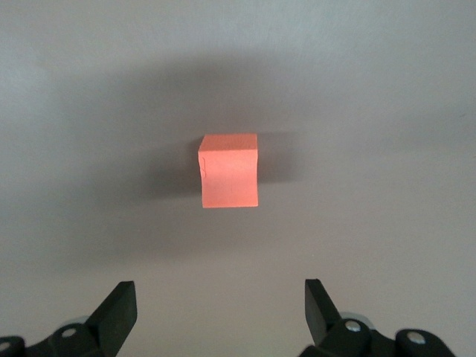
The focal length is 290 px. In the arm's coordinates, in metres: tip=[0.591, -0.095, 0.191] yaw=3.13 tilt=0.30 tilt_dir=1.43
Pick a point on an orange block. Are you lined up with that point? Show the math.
Orange block: pixel (227, 155)
Where the gripper would land: (233, 179)
Gap right in the image ≈ -0.005 m
Gap up in the image ≈ 0.025 m
Image right, in the arm's axes = (cos(yaw), sin(yaw)) = (cos(3.13), sin(3.13)) = (-1.000, 0.012)
Image up, in the arm's axes = (-sin(yaw), cos(yaw)) = (-0.012, -1.000)
Move = gap right × image right + gap up × image up = -0.005 × (-1.000, 0.012) + 0.025 × (-0.012, -1.000) = (0.005, -0.025) m
New position = tip + move = (0.591, -0.095) + (0.005, -0.025) = (0.596, -0.120) m
Length of the move = √(0.005² + (-0.025)²) = 0.025 m
Lined up (within 0.02 m)? 0.025 ≥ 0.02, so no
